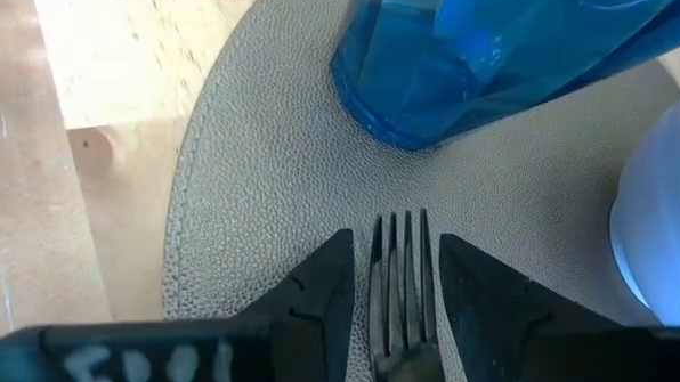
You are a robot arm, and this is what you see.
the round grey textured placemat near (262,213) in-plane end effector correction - Left 0.043 meters and up 0.007 meters.
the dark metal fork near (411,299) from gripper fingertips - 0.025 meters.
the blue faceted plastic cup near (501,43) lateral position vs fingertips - Right 0.022 meters.
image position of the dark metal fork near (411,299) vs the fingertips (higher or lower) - Lower.
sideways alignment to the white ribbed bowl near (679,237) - Right 0.101 meters.
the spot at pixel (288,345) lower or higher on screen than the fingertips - Lower.
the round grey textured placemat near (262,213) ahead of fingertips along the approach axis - 0.009 meters.
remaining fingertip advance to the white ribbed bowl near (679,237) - 0.021 meters.
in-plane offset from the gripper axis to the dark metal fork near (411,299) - Right 0.004 meters and down 0.024 meters.
